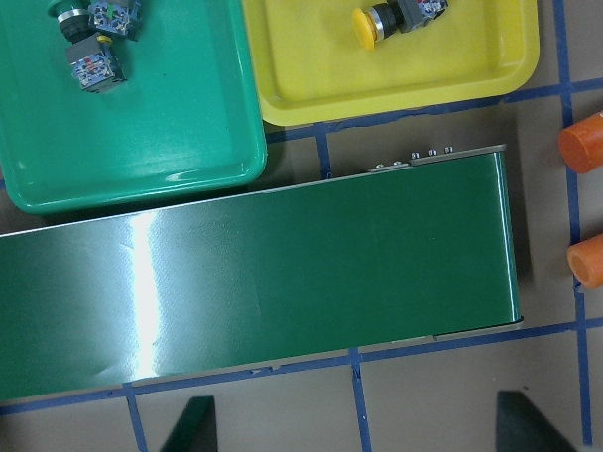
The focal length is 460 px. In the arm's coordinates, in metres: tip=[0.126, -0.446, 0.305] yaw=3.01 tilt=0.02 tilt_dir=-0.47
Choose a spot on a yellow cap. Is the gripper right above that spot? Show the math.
Yellow cap: pixel (362, 22)
Where the gripper would land: (339, 275)
Offset right in the picture ≈ 0.026 m
Offset up in the picture ≈ 0.218 m
Picture right, in the arm's axes = (cos(yaw), sin(yaw)) = (cos(3.01), sin(3.01)) = (-0.991, 0.131)
Picture up, in the arm's axes = (-sin(yaw), cos(yaw)) = (-0.131, -0.991)
Move = offset right × picture right + offset up × picture up = 0.026 × (-0.991, 0.131) + 0.218 × (-0.131, -0.991) = (-0.054, -0.213) m
New position = tip + move = (0.126, -0.446) + (-0.054, -0.213) = (0.072, -0.659) m
Length of the move = √((-0.054)² + (-0.213)²) = 0.220 m
Lined up (within 0.02 m)? 0.220 ≥ 0.02, so no
